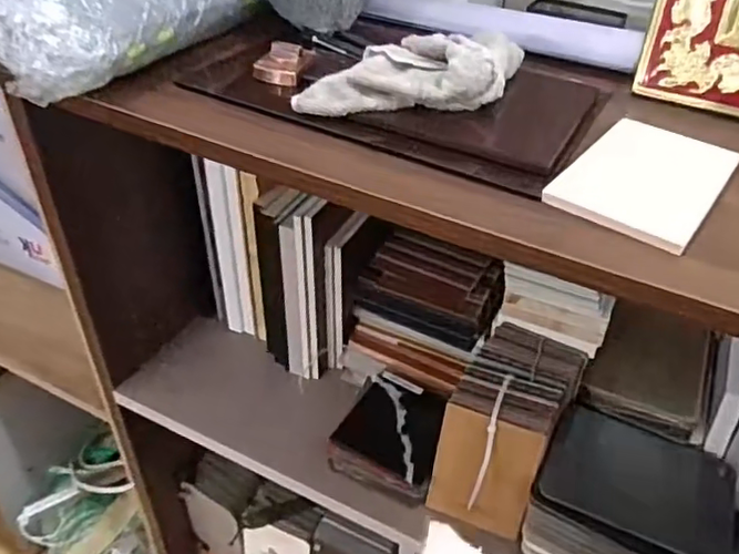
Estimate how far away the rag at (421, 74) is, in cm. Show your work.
Edge pixels: (291, 97), (505, 87)
Actual size: about 16.4 cm
Size in the image = sqrt((505 - 291)^2 + (97 - 87)^2) = 214 px
Focal length: about 640 px
Distance from the camera = focal length * actual size / size in the image = 640 * 16.4 / 214 = 49.0 cm
